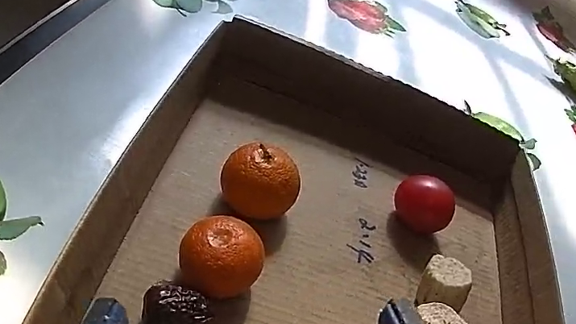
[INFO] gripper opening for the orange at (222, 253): 3.2 centimetres.
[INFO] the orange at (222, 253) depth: 18.2 centimetres.
